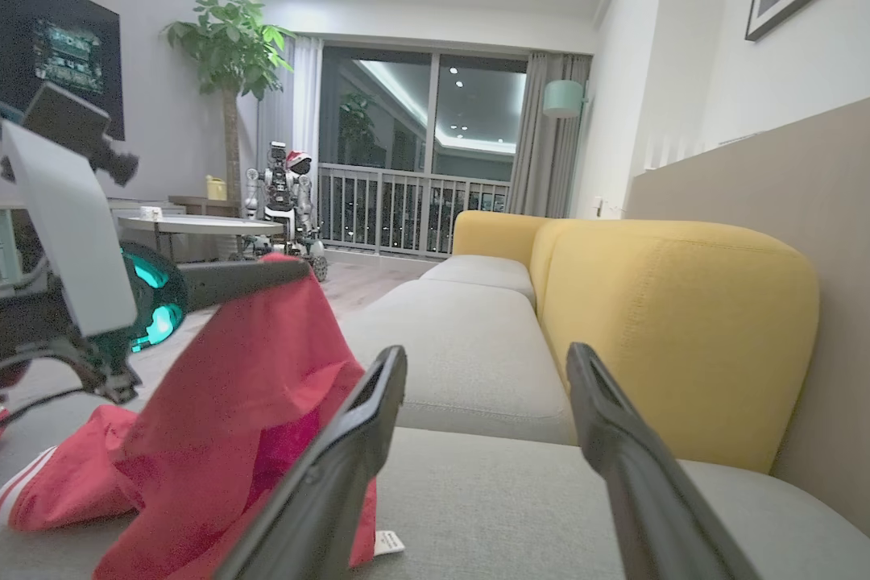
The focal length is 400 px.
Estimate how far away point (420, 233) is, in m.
4.141
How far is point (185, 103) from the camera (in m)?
2.762
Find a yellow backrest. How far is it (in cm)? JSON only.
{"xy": [685, 295], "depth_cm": 56.9}
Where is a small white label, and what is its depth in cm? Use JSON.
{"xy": [387, 542], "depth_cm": 31.7}
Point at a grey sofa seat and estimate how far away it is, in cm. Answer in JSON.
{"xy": [484, 389], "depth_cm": 69.8}
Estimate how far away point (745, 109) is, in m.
1.361
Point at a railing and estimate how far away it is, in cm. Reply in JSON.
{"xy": [387, 210], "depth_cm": 412.2}
